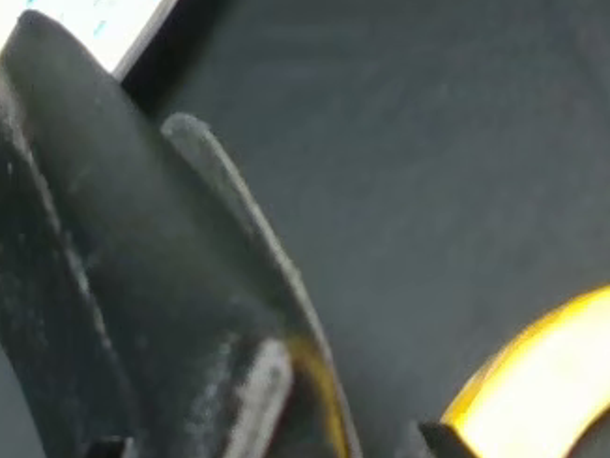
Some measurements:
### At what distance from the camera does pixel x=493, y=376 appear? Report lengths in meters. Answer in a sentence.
It's about 0.340 m away.

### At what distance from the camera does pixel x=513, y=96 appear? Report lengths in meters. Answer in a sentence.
It's about 0.414 m away.

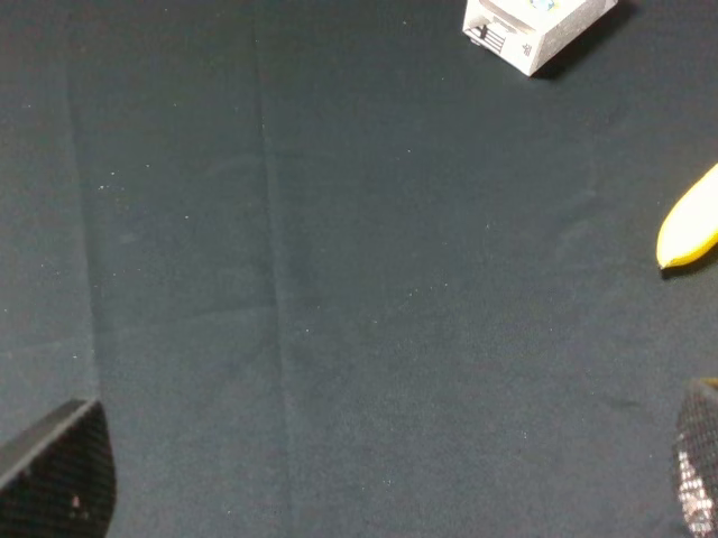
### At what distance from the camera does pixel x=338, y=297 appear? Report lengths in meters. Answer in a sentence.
It's about 0.396 m away.

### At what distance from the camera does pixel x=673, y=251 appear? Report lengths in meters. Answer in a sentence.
It's about 0.389 m away.

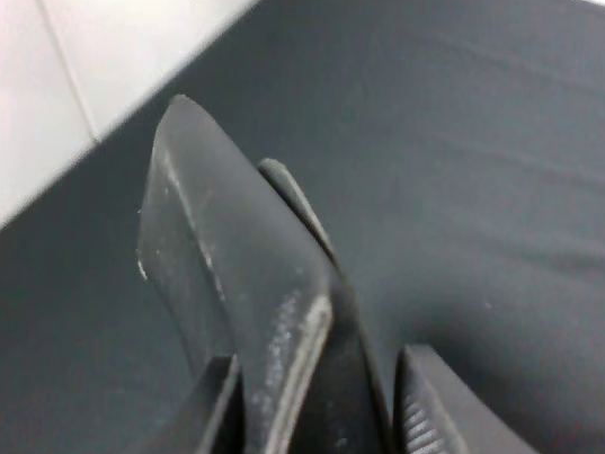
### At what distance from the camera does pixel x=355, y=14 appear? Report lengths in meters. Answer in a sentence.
It's about 0.705 m away.

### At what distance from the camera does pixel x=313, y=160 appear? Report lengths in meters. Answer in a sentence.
It's about 0.571 m away.

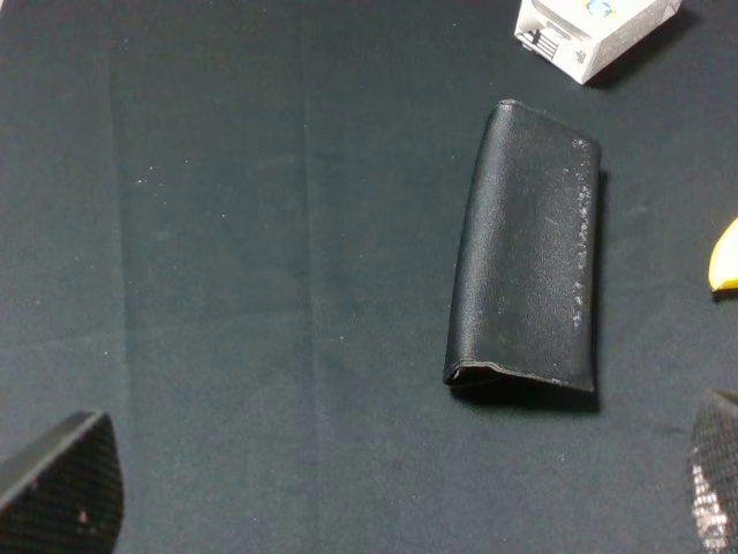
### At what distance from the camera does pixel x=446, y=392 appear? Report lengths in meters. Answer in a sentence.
It's about 0.371 m away.

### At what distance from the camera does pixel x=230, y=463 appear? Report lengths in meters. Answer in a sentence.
It's about 0.353 m away.

